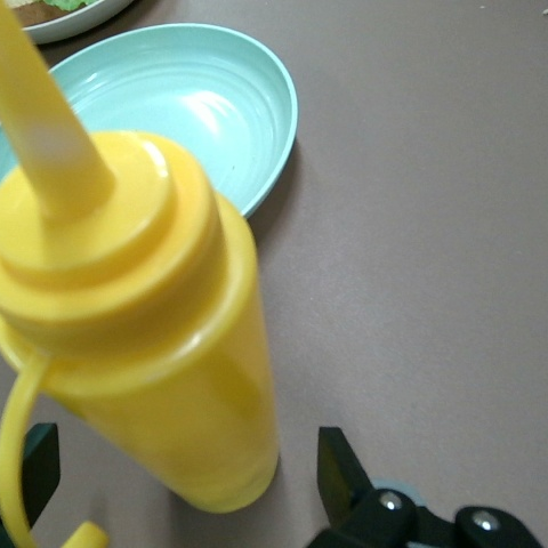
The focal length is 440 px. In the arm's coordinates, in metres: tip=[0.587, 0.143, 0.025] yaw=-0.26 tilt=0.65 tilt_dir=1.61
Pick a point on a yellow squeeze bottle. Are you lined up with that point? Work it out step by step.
Yellow squeeze bottle: at (113, 267)
Where the gripper would land if it went straight down: (193, 436)
Gap right in the picture ≈ 0.020 m (as if seen from straight overhead; perspective puts the point's pixel left of the landing spot)
Gap up in the picture ≈ 0.007 m
Picture right, in the arm's axes = (cos(yaw), sin(yaw)) = (cos(-0.26), sin(-0.26)) = (0.966, -0.257)
Picture up, in the arm's axes = (-sin(yaw), cos(yaw)) = (0.257, 0.966)
Move = gap right × picture right + gap up × picture up = 0.020 × (0.966, -0.257) + 0.007 × (0.257, 0.966) = (0.021, 0.002) m
Target = tip + move = (0.587, 0.143) + (0.021, 0.002) = (0.608, 0.145) m
Distance to move = √(0.021² + 0.002²) = 0.021 m
Lined up (within 0.02 m)? 0.021 ≥ 0.02, so no
